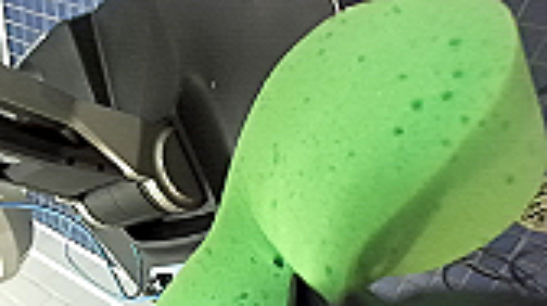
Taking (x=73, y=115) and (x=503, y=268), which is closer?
(x=73, y=115)

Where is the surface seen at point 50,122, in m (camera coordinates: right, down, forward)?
(-0.205, -0.032, 0.270)

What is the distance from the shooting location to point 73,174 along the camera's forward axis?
30.7 cm

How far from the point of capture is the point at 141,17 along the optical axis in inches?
17.85

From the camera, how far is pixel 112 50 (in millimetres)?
488

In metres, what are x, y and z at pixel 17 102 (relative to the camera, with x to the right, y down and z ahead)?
(-0.216, -0.046, 0.245)

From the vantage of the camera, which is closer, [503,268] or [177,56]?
[177,56]

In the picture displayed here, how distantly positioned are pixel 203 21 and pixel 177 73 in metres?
0.098

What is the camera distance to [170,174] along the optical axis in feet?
1.127

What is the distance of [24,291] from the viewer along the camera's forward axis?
109.9cm

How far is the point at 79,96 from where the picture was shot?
490 millimetres

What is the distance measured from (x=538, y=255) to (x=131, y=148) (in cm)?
74.5

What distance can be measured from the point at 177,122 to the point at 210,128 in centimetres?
4.4

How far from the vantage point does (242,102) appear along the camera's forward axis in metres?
0.374

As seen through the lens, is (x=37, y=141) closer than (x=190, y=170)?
Yes

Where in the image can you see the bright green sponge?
[382,154]

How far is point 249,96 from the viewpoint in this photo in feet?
1.207

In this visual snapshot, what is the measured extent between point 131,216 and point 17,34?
92.3 cm
